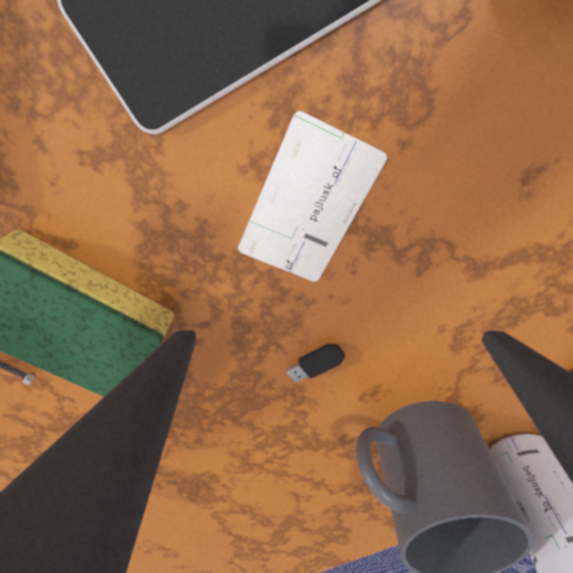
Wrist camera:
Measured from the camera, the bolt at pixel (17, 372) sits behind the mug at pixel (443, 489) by 1.6 in.
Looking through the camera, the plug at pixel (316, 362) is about 10.6 in away.
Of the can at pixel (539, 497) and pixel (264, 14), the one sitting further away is the can at pixel (539, 497).
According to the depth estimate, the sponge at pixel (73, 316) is 8.8 in from the camera.
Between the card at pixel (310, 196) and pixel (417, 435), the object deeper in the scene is pixel (417, 435).
